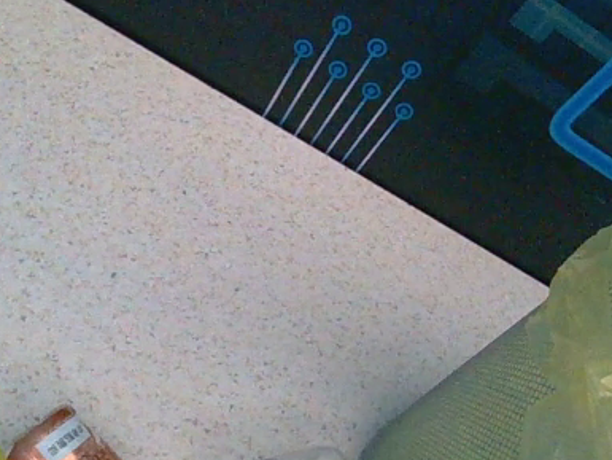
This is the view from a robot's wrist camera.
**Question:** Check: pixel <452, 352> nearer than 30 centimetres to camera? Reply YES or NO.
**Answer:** NO

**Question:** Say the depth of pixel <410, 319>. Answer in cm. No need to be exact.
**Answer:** 56 centimetres

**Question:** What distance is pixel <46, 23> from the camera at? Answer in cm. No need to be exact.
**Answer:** 56 centimetres

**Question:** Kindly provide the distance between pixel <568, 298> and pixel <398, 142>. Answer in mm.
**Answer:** 355 millimetres

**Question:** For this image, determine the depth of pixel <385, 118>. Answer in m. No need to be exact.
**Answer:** 0.60 metres

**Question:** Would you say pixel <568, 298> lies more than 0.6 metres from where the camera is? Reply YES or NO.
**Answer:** NO

